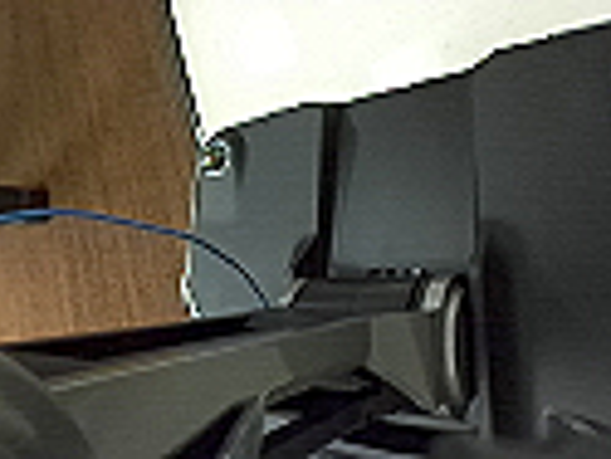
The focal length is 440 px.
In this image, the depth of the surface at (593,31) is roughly 15.3 inches.
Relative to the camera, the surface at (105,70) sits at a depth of 47.7 inches.
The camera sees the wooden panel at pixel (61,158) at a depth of 54.1 inches.
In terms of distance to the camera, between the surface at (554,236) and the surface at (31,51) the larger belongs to the surface at (31,51).
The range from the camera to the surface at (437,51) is 29.4 inches.
